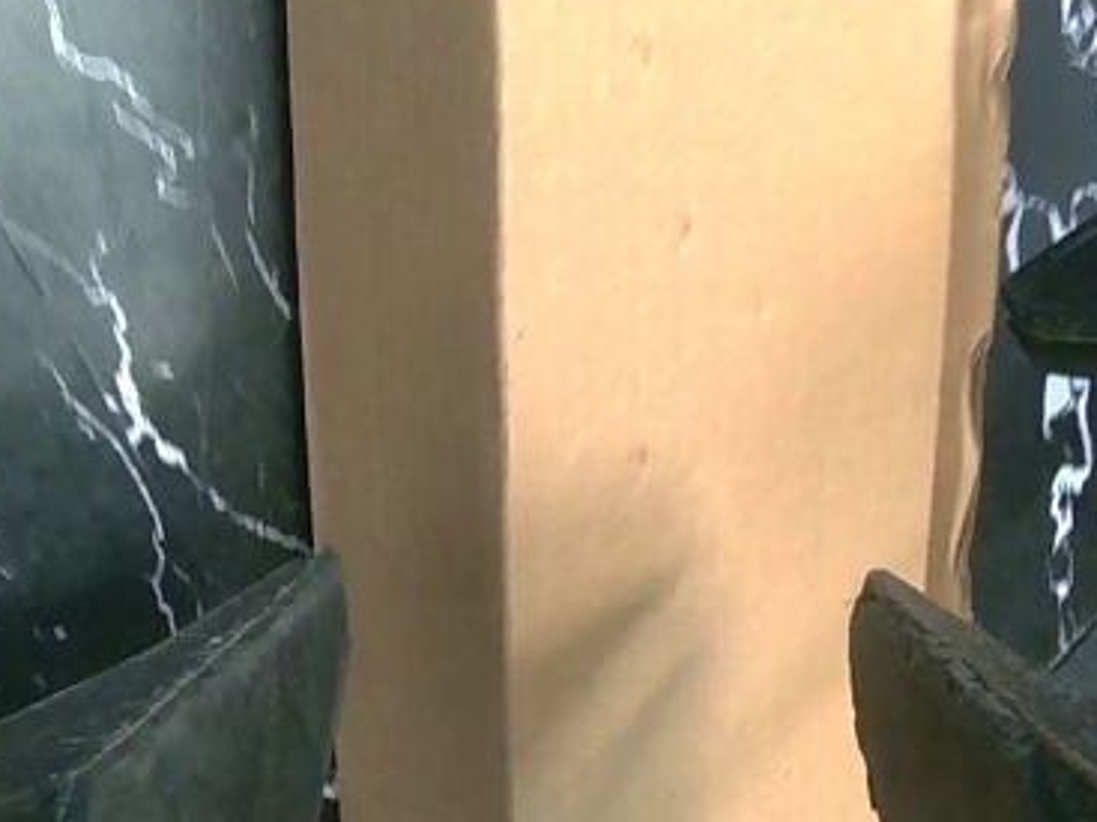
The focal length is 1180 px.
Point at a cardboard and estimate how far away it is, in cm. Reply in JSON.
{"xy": [650, 79], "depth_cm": 14.8}
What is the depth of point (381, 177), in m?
0.154
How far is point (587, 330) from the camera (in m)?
0.147
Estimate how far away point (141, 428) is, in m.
0.170
